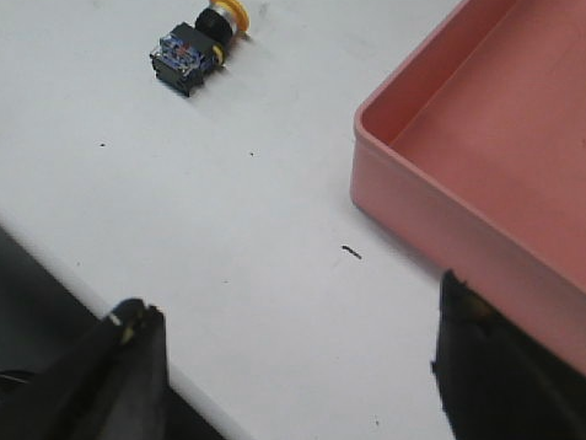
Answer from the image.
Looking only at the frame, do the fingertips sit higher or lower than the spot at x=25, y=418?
Higher
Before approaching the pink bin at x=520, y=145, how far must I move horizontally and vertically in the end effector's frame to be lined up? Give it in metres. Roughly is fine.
0.17 m right / 0.07 m down
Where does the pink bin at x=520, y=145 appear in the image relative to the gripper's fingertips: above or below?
Above
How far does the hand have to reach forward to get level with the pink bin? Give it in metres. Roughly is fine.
Approx. 0.33 m
